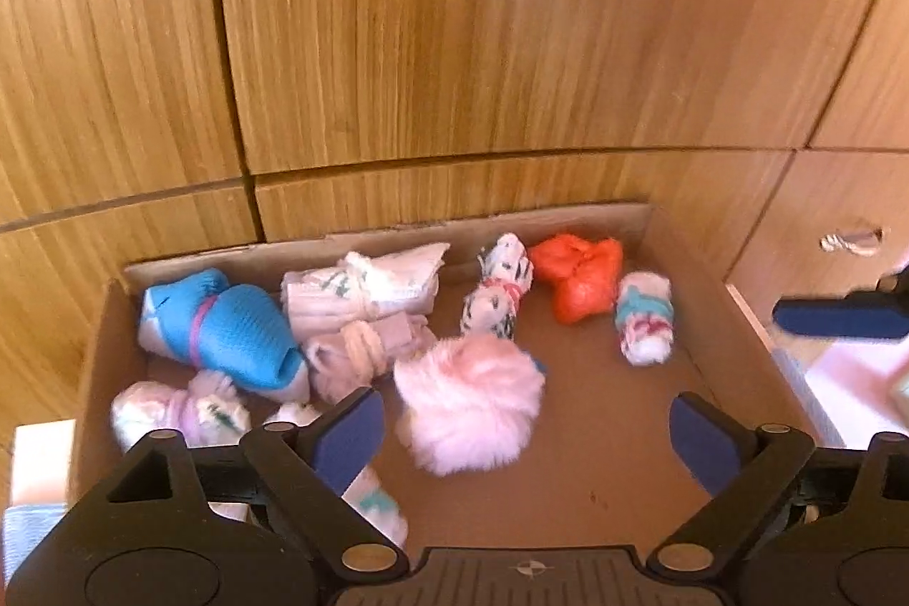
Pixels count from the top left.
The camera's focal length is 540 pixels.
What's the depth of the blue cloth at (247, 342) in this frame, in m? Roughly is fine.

The camera is 0.21 m from the blue cloth at (247, 342).

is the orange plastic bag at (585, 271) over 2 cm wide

yep

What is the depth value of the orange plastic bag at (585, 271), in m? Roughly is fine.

The depth is 0.28 m.

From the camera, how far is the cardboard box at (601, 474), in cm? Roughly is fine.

24 cm.

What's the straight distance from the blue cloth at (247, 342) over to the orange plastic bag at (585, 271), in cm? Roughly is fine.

Around 17 cm, point to point.

